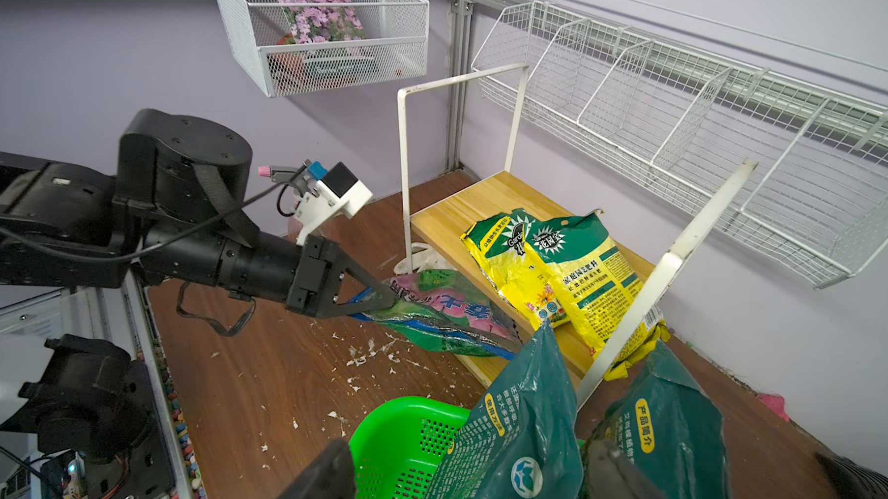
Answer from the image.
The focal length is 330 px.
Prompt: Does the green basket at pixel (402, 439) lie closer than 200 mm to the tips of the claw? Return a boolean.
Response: False

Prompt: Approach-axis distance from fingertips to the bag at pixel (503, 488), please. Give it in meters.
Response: The bag at pixel (503, 488): 0.055 m.

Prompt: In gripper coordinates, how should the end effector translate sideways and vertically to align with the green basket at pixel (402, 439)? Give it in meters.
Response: To line the gripper up with the green basket at pixel (402, 439) in its own frame, it should move 0.084 m to the left and 0.267 m down.

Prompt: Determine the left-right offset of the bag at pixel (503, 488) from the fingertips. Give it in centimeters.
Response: Roughly 1.9 cm to the right for the bag at pixel (503, 488).

